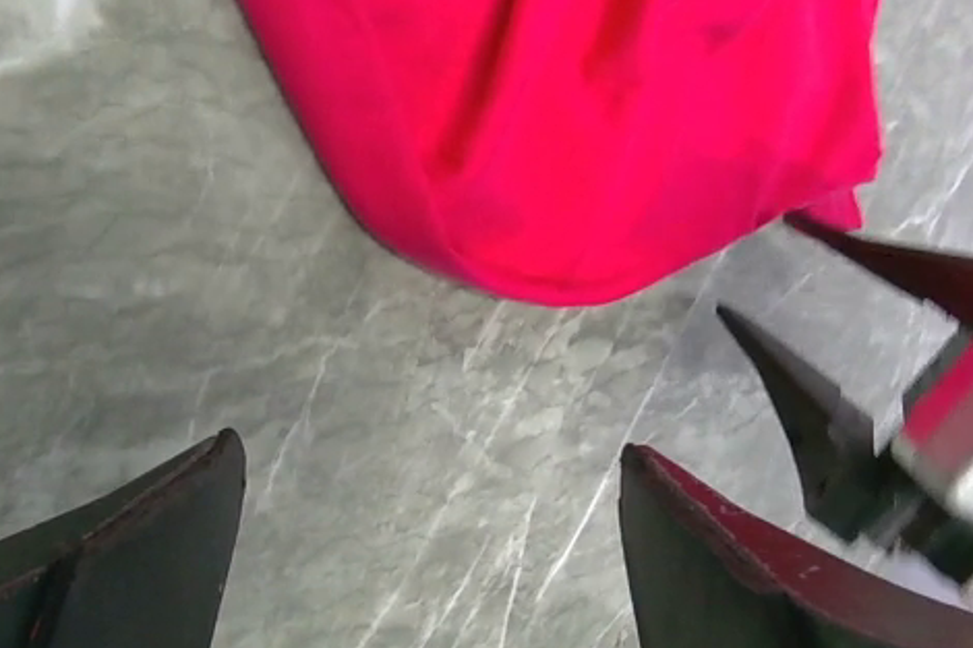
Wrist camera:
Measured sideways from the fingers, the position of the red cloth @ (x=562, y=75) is 0.034 metres right.
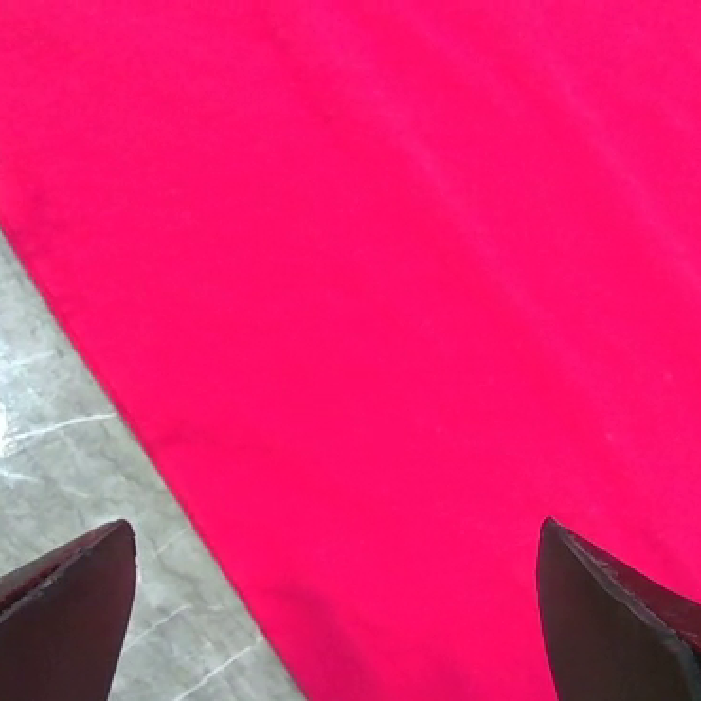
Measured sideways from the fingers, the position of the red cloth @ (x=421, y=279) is 0.025 metres right.
